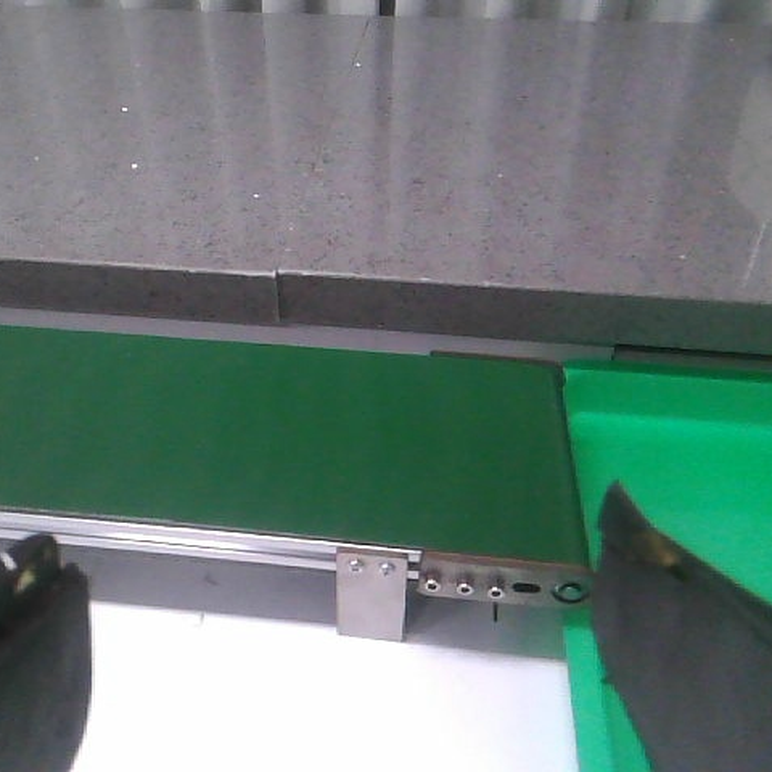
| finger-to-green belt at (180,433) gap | 13 inches. |
